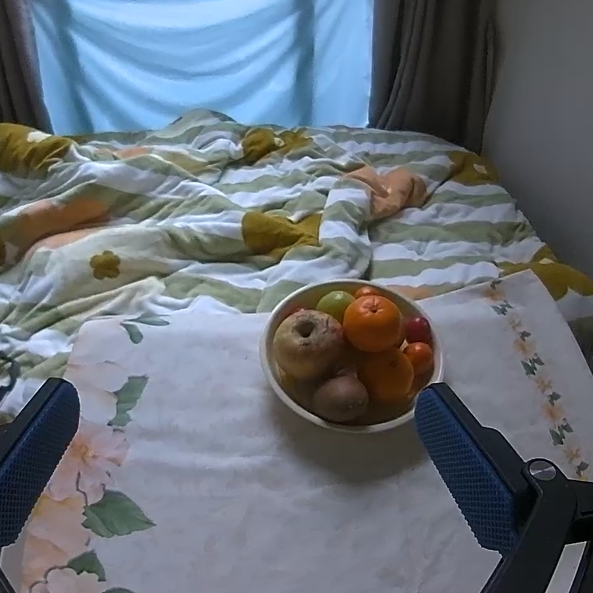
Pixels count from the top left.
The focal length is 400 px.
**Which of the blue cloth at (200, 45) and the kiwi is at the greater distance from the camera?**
The blue cloth

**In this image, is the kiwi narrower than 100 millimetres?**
Yes

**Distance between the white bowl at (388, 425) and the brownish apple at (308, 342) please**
Roughly 111 millimetres

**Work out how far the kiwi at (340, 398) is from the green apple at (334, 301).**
Roughly 123 millimetres

